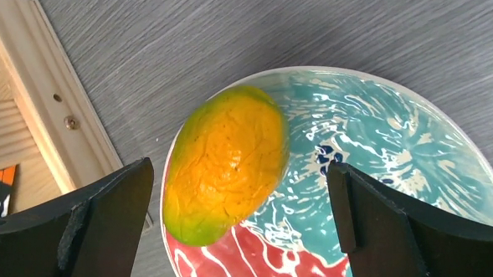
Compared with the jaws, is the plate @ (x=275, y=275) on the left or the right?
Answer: Right.
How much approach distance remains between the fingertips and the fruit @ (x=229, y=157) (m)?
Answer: 0.009 metres.
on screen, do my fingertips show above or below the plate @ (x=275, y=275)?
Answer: Above.
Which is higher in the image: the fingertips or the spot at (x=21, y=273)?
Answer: The fingertips.
